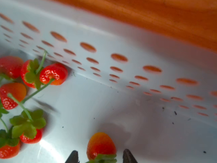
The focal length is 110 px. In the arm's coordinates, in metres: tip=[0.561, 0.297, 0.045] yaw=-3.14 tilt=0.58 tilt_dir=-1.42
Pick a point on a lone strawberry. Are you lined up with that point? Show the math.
Lone strawberry: at (100, 143)
Spot straight below the gripper: (102, 155)
Offset right in the image ≈ -0.003 m
Offset up in the image ≈ 0.008 m
Image right, in the arm's axes = (cos(yaw), sin(yaw)) = (cos(-3.14), sin(-3.14)) = (-1.000, -0.002)
Image up, in the arm's axes = (-sin(yaw), cos(yaw)) = (0.002, -1.000)
Move = offset right · image right + offset up · image up = -0.003 · (-1.000, -0.002) + 0.008 · (0.002, -1.000) = (0.003, -0.008) m
New position = tip + move = (0.561, 0.297) + (0.003, -0.008) = (0.564, 0.289) m
Length of the move = √(0.003² + (-0.008)²) = 0.009 m
Lined up (within 0.02 m)? 0.009 < 0.02, so yes
